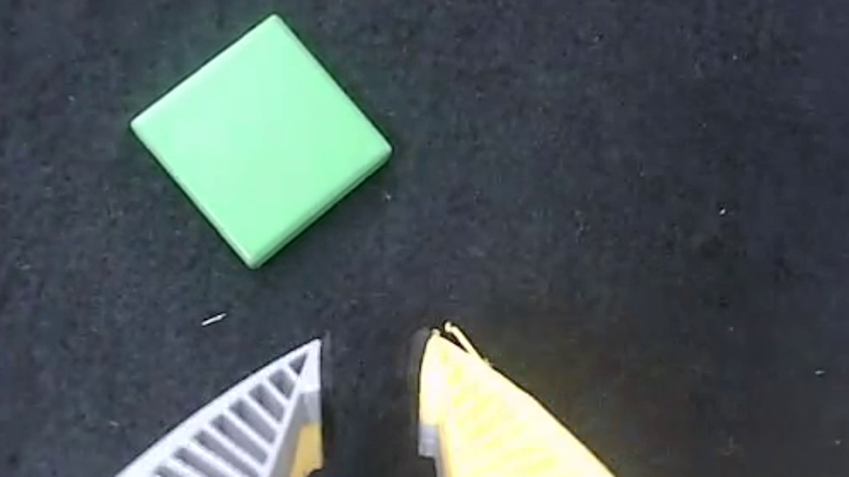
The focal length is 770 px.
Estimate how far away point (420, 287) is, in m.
0.147
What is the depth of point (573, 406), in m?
0.147
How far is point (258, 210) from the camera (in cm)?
13.8
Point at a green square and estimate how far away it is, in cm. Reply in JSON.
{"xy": [259, 138], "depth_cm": 13.9}
